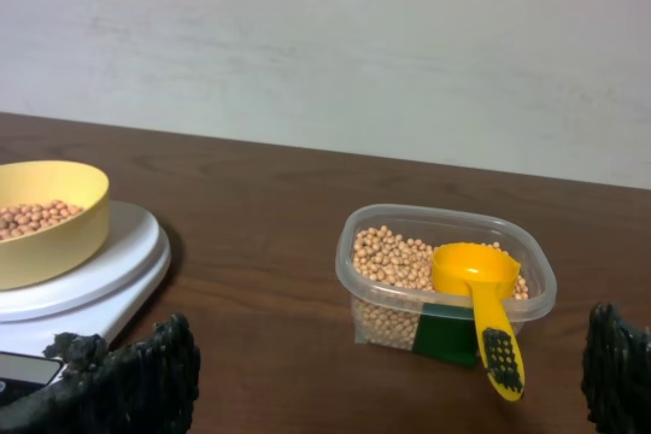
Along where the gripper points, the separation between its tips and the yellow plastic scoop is 0.182 m.
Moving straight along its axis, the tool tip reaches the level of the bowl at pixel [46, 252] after 0.143 m.
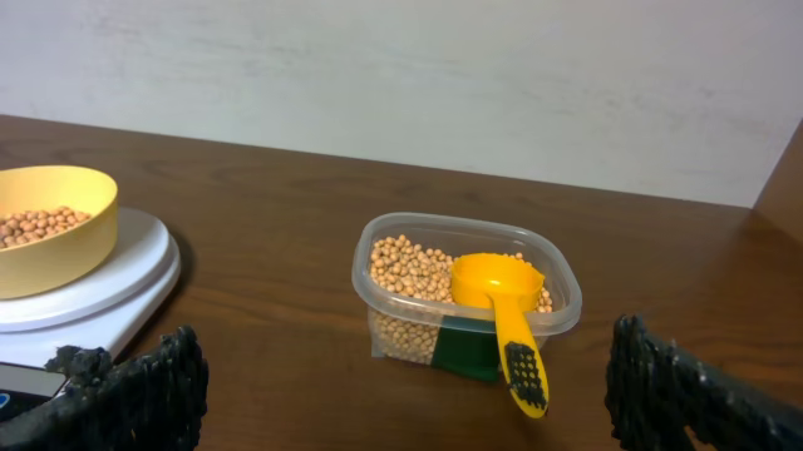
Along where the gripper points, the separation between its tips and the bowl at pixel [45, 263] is 0.141 m.
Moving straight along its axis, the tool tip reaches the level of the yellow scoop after 0.179 m.
